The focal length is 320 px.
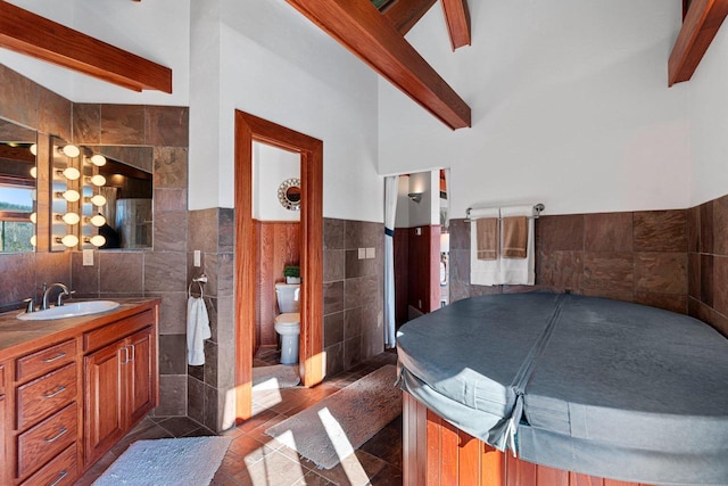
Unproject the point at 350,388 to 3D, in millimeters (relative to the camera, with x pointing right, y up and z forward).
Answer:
(-109, -1209, 2633)

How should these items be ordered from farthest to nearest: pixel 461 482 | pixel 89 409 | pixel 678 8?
pixel 678 8 > pixel 89 409 > pixel 461 482

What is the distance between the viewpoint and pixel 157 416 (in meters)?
2.30

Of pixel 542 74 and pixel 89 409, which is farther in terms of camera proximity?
pixel 542 74

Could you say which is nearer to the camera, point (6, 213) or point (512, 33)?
point (6, 213)

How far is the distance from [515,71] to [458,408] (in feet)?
9.19

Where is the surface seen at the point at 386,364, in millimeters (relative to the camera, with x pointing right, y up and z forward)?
(223, -1222, 3182)

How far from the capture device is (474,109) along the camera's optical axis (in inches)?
113

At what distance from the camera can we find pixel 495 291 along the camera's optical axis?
2.75 metres

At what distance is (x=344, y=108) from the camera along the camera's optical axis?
309 cm

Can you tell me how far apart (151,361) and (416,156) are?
9.36 ft

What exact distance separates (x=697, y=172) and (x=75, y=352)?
11.8 feet

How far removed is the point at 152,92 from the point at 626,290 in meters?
3.66

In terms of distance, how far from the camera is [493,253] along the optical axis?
8.63 ft

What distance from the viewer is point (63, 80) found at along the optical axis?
2207 mm

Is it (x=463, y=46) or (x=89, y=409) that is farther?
(x=463, y=46)

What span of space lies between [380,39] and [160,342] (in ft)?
8.12

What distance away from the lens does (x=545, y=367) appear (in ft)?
3.28

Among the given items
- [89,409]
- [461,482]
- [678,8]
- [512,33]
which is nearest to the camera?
[461,482]

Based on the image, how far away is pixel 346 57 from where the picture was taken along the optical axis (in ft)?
10.2

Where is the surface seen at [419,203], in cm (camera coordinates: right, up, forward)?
(82, 59, 469)

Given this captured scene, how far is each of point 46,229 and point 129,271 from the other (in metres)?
0.54

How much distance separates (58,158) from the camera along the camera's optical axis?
7.13ft
